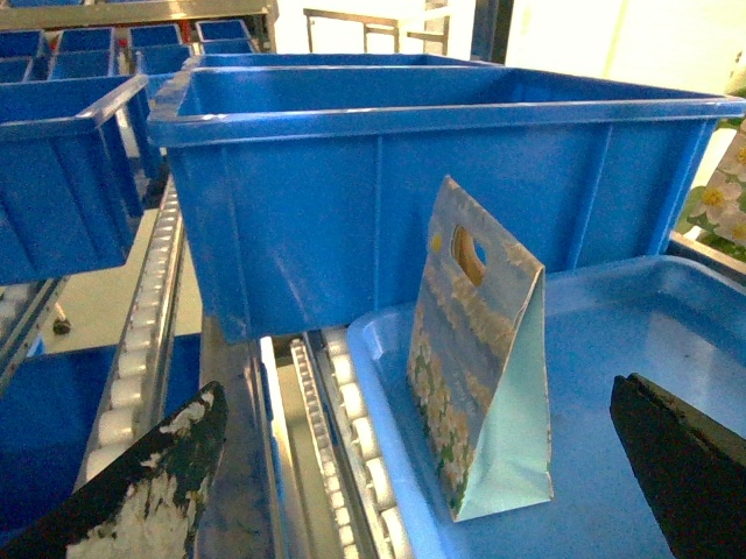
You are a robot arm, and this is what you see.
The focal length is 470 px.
Relative to the end effector, the standing flower gift bag falls on the right.
The standing flower gift bag lies ahead of the gripper tips, along the gripper axis, by 9.8 centimeters.
